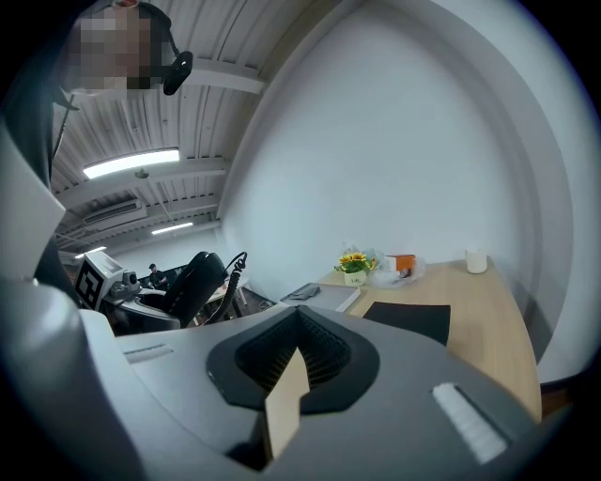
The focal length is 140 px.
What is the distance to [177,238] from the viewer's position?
133.87 inches

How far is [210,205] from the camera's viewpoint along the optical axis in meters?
3.178

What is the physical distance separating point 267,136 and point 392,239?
1.522m

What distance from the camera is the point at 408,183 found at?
23.26 inches

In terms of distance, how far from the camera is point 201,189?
9.142 ft

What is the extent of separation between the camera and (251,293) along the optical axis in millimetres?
3127

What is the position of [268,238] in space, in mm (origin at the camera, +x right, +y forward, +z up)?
(-433, 1801, 0)

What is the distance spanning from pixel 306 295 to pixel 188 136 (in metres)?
2.472

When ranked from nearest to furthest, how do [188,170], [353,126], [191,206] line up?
[353,126], [188,170], [191,206]

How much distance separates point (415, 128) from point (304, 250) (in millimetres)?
1194

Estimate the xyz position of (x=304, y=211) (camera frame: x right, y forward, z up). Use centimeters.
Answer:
(2.6, 119.7, 22.5)

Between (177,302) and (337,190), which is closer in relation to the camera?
(177,302)

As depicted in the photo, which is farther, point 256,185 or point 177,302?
point 256,185

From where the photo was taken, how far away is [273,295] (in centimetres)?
219.2

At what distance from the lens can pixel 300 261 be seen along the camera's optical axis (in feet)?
4.650

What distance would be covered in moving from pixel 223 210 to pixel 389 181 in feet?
11.595

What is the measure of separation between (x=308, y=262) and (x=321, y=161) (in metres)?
0.880

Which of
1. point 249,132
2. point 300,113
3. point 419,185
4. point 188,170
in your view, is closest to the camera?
point 419,185

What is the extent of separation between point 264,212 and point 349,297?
1.444 m

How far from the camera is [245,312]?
2323 millimetres

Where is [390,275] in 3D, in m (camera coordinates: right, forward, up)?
(0.416, 0.593, -0.177)

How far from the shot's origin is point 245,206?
6.876ft

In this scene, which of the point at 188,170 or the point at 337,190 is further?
the point at 188,170
